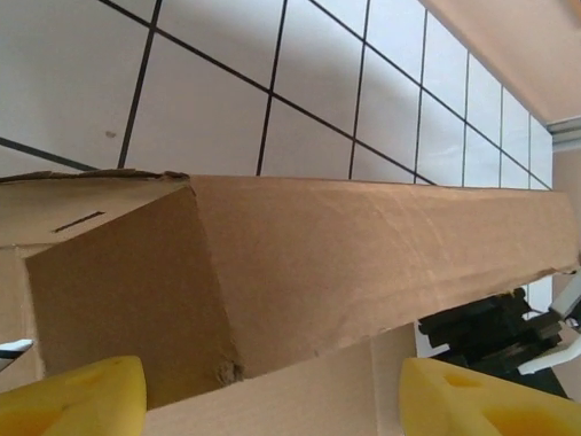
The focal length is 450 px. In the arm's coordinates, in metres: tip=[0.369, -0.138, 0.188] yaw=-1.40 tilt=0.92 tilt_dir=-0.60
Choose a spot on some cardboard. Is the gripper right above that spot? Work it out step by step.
Cardboard: pixel (227, 280)
Where the gripper would land: (271, 378)
Offset right in the image: about -0.010 m
Offset up in the image: about 0.020 m
Image right, in the arm's axes = (cos(yaw), sin(yaw)) = (cos(-1.40), sin(-1.40)) = (0.170, -0.985)
Image up, in the arm's axes = (-sin(yaw), cos(yaw)) = (0.985, 0.170)
Move = offset right * image right + offset up * image up = -0.010 * (0.170, -0.985) + 0.020 * (0.985, 0.170) = (0.018, 0.013) m
New position = tip + move = (0.369, -0.138) + (0.018, 0.013) = (0.387, -0.125) m
Length of the move = sqrt(0.018^2 + 0.013^2) = 0.022 m
Lined up (within 0.02 m)? 0.022 >= 0.02, so no
